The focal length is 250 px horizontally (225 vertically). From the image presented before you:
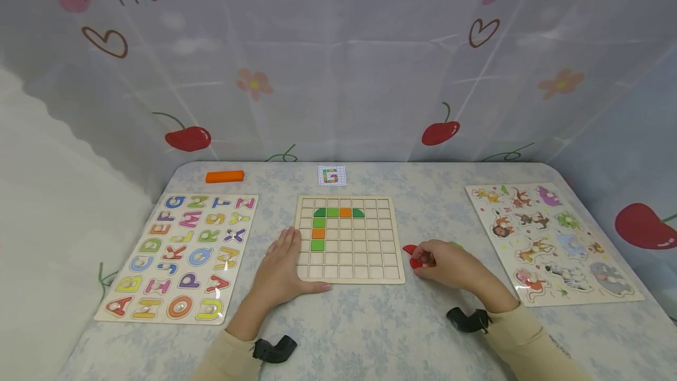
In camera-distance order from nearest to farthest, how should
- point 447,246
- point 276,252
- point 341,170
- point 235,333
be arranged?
1. point 235,333
2. point 447,246
3. point 276,252
4. point 341,170

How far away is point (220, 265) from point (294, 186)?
0.25 meters

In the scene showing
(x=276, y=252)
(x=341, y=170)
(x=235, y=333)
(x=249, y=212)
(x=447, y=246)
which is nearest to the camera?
(x=235, y=333)

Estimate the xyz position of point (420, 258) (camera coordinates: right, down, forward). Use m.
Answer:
(0.166, 0.150, 0.498)

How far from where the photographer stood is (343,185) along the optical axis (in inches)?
24.86

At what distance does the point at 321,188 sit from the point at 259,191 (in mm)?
151

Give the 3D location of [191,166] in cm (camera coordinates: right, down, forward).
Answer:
(-38.6, -7.2, 67.1)

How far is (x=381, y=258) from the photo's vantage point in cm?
50.5

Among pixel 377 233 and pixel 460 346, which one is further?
pixel 377 233

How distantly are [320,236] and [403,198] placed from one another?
0.22 meters

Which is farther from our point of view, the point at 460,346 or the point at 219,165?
the point at 219,165

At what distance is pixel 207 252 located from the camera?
51.2 cm

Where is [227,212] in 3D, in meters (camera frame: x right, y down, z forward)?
(-0.248, 0.056, 0.574)

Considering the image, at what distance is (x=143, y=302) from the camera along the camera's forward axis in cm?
44.8

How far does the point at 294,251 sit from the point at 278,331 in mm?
147

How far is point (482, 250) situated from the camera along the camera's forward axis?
51.3 centimetres

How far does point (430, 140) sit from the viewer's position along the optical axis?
641 mm

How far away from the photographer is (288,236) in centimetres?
52.4

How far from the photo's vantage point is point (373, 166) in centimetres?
66.3

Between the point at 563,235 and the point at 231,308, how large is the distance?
0.68 meters

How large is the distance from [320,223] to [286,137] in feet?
0.81

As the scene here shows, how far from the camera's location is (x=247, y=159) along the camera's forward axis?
673 mm

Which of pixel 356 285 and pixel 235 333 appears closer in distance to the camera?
pixel 235 333
